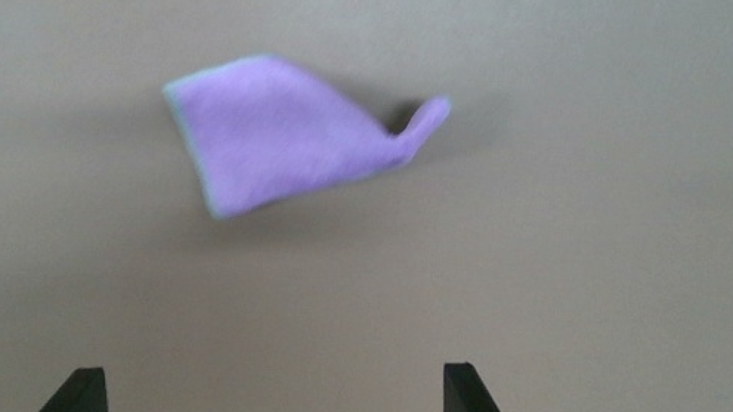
Q: how much further forward from fingertips to the towel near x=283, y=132
(in inches)
A: 12.1
